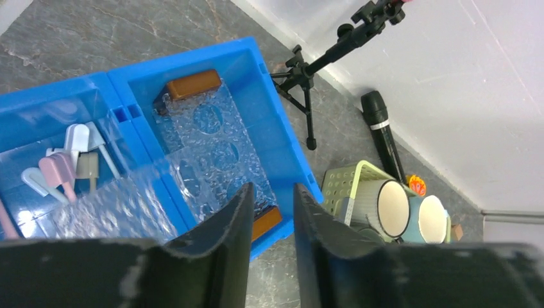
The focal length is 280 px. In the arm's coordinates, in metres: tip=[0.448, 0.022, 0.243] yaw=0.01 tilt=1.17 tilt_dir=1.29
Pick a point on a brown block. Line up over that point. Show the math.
Brown block: at (269, 218)
Going straight down, the gripper lands at: (170, 201)
Error right in the picture ~ 0.093 m
Error up in the picture ~ -0.020 m
Picture right, in the arm's axes = (cos(yaw), sin(yaw)) = (cos(0.01), sin(0.01)) = (1.000, 0.010)
Picture up, in the arm's axes = (-sin(yaw), cos(yaw)) = (-0.010, 1.000)
Move = error right * picture right + error up * picture up = 0.093 * (1.000, 0.010) + (-0.020) * (-0.010, 1.000) = (0.093, -0.019) m
Goal = tip + move = (0.448, 0.022) + (0.093, -0.019) = (0.541, 0.003) m
Distance to move = sqrt(0.093**2 + (-0.019)**2) = 0.095 m
Lined up before moving (within 0.02 m)? 0.095 >= 0.02, so no
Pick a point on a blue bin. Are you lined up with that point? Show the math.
Blue bin: at (233, 57)
Going straight down, the gripper lands at: (170, 201)
Error right in the picture ~ 0.030 m
Error up in the picture ~ 0.149 m
Picture right, in the arm's axes = (cos(yaw), sin(yaw)) = (cos(0.01), sin(0.01)) = (1.000, 0.010)
Picture up, in the arm's axes = (-sin(yaw), cos(yaw)) = (-0.010, 1.000)
Move = error right * picture right + error up * picture up = 0.030 * (1.000, 0.010) + 0.149 * (-0.010, 1.000) = (0.029, 0.149) m
Goal = tip + move = (0.448, 0.022) + (0.029, 0.149) = (0.477, 0.171) m
Distance to move = sqrt(0.029**2 + 0.149**2) = 0.152 m
Lined up (within 0.02 m)? 0.152 >= 0.02, so no
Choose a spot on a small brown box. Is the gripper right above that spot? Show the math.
Small brown box: at (193, 85)
Going straight down, the gripper lands at: (170, 201)
Error right in the picture ~ -0.004 m
Error up in the picture ~ 0.116 m
Picture right, in the arm's axes = (cos(yaw), sin(yaw)) = (cos(0.01), sin(0.01)) = (1.000, 0.010)
Picture up, in the arm's axes = (-sin(yaw), cos(yaw)) = (-0.010, 1.000)
Move = error right * picture right + error up * picture up = -0.004 * (1.000, 0.010) + 0.116 * (-0.010, 1.000) = (-0.005, 0.116) m
Goal = tip + move = (0.448, 0.022) + (-0.005, 0.116) = (0.443, 0.138) m
Distance to move = sqrt((-0.005)**2 + 0.116**2) = 0.116 m
Lined up (within 0.02 m)? 0.116 >= 0.02, so no
